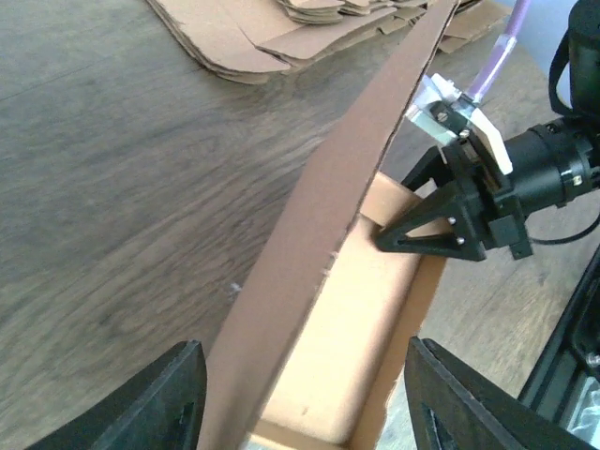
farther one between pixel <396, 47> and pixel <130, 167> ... Pixel <396, 47>.
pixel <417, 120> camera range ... 23.1 centimeters.
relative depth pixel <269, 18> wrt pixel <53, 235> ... 12.9 centimeters.
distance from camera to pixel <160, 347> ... 25.5 centimeters.
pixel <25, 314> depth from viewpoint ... 23.1 centimeters.
